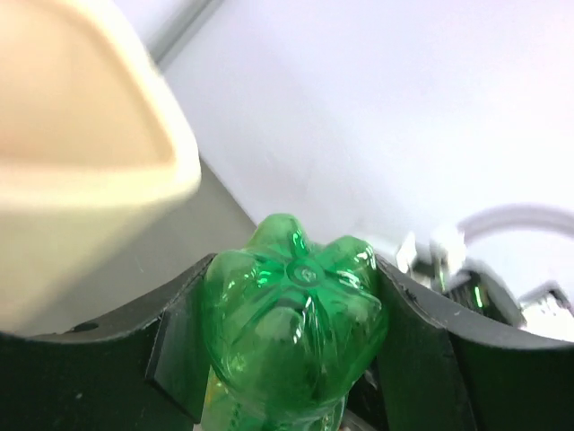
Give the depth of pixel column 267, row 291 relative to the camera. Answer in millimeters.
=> I'd estimate 106 millimeters.
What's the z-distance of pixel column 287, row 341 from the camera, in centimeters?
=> Somewhere near 9.5 centimeters.
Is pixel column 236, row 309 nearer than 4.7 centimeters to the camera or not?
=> No.
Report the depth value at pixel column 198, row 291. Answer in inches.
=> Depth: 4.2 inches.
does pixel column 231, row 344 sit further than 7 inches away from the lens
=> No.
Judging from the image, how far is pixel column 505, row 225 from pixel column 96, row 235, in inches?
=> 29.1 inches or so.
